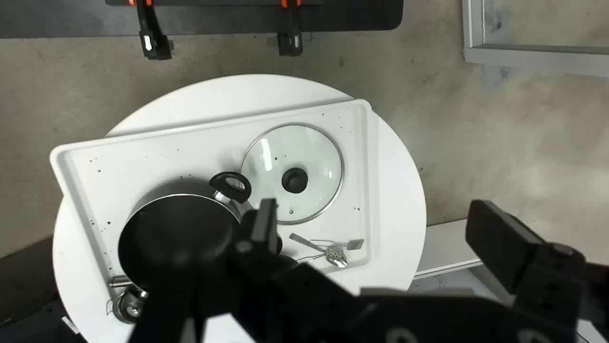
What distance is the black knob at pixel (295, 179) from the camera at in cm? Roughly is fine. Answer in a sentence.
The camera's distance to the black knob at pixel (295, 179) comes out to 79 cm.
How wide does the hand have to open to take the black knob at pixel (295, 179) in cm? Roughly is fine. Answer in a sentence.
A gripper closing on the black knob at pixel (295, 179) needs an opening of about 6 cm.
